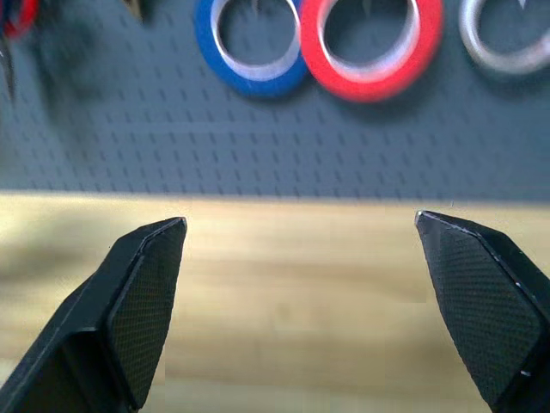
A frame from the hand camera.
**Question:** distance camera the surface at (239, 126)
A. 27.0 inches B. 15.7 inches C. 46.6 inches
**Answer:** B.

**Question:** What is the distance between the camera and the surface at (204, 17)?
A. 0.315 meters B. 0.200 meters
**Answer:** A.

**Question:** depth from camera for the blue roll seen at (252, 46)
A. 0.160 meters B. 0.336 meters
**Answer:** B.

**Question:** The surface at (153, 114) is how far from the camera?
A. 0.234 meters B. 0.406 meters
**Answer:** B.

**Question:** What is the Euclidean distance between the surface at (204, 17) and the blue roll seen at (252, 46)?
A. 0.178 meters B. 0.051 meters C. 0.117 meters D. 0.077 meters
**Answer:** B.

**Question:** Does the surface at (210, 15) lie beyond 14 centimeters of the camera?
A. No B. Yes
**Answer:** B.

